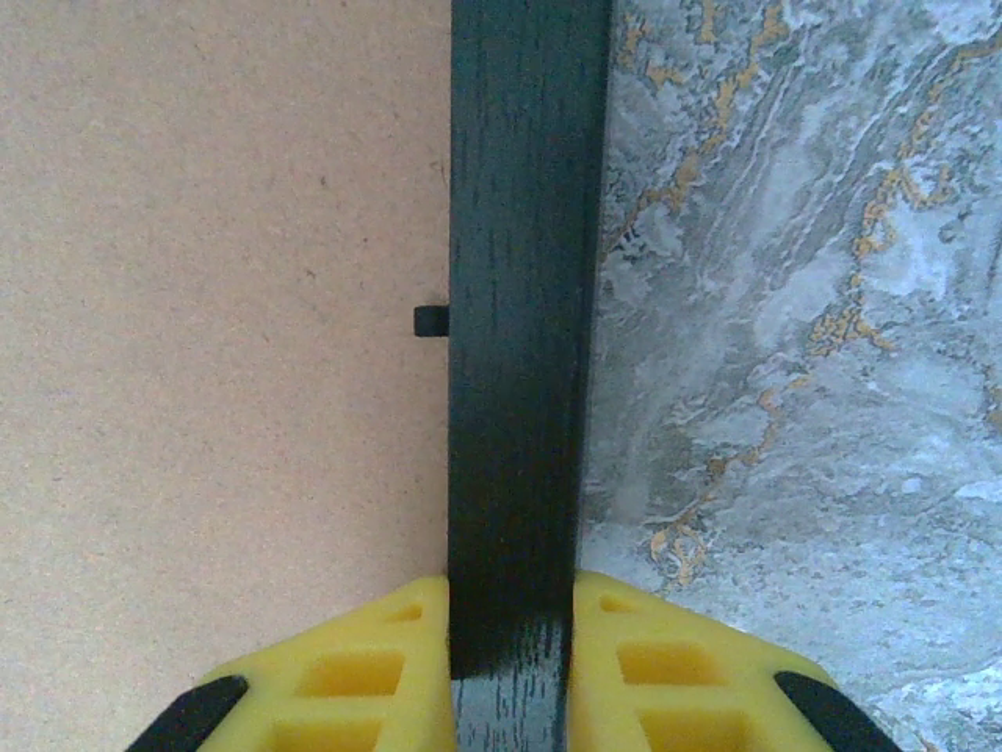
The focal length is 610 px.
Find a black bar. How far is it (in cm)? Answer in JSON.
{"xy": [529, 58], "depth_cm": 7.3}
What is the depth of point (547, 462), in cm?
8.2
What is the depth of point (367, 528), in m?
0.118
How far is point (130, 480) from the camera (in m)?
0.126
